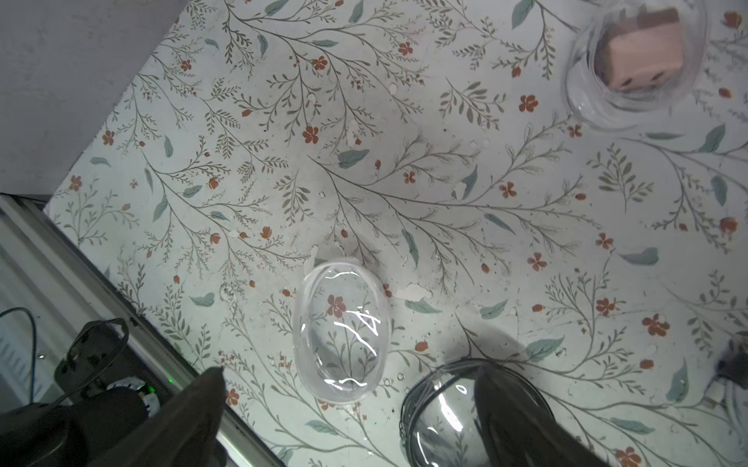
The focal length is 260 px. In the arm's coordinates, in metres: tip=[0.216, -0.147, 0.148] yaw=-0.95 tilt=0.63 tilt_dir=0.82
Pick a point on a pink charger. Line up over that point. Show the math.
Pink charger: pixel (635, 53)
Where the gripper would land: (379, 315)
Error right in the image ≈ 0.203 m
Error up in the image ≈ 0.191 m
Image right, in the arm's axes = (cos(yaw), sin(yaw)) = (cos(-0.95), sin(-0.95)) = (0.582, -0.813)
Image up, in the arm's axes = (-sin(yaw), cos(yaw)) = (0.813, 0.582)
Move = error right · image right + error up · image up = 0.203 · (0.582, -0.813) + 0.191 · (0.813, 0.582) = (0.273, -0.054) m
Target = tip + move = (0.216, -0.147) + (0.273, -0.054) = (0.489, -0.201) m
Length of the move = √(0.273² + (-0.054)²) = 0.278 m
Lined up before moving (within 0.02 m)? 0.278 ≥ 0.02, so no
